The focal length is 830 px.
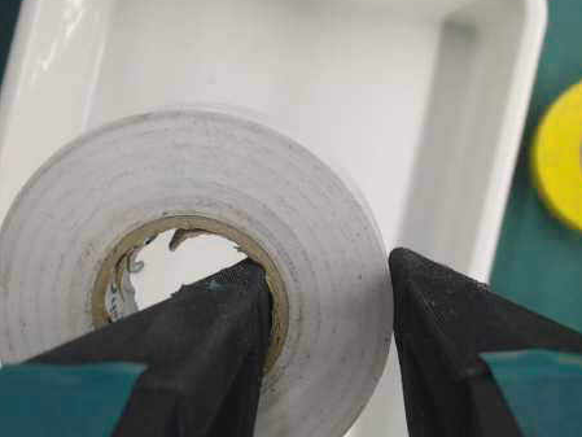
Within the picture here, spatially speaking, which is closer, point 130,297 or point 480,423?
point 480,423

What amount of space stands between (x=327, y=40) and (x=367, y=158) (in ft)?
0.200

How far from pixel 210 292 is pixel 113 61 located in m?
0.303

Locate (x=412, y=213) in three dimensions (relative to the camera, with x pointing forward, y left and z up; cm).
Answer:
(39.3, -5.8, 0.2)

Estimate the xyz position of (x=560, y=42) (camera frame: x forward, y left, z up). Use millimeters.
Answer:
(394, -129, 85)

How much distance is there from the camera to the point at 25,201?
0.147 metres

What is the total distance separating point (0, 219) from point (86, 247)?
9.44 inches

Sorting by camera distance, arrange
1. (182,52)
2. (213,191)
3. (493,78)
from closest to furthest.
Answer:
(213,191) → (493,78) → (182,52)

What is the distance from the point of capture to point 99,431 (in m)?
0.083

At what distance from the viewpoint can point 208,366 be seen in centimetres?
10.1

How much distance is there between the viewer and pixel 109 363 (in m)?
0.098

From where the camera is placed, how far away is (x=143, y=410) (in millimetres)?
89

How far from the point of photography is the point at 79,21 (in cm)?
39.8

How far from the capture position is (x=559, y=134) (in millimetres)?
376

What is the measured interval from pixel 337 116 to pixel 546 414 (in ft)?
1.050

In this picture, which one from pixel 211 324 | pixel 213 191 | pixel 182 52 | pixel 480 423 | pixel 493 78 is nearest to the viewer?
pixel 480 423

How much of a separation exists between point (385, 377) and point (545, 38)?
0.180 meters

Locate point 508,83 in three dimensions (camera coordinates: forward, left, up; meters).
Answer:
(0.358, -0.095, 0.059)

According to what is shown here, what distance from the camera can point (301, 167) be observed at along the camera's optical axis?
0.145 m

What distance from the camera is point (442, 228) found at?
0.387m

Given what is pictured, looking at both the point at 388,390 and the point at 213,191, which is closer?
the point at 213,191

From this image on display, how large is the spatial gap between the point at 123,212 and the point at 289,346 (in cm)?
3.9

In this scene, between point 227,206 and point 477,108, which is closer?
point 227,206
